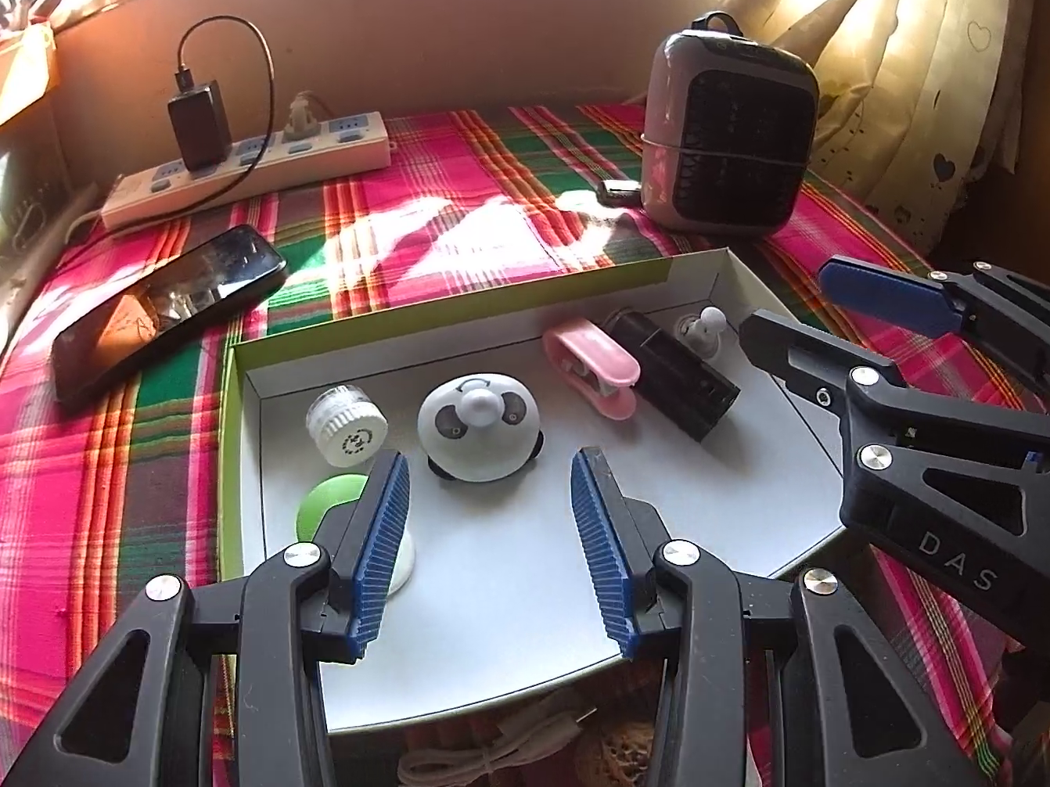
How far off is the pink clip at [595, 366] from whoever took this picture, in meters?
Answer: approximately 0.185 m
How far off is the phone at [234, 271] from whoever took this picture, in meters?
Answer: approximately 0.250 m
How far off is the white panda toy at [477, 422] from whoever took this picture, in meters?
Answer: approximately 0.173 m
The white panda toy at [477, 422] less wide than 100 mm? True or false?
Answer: true
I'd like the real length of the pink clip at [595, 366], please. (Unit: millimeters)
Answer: approximately 46 mm
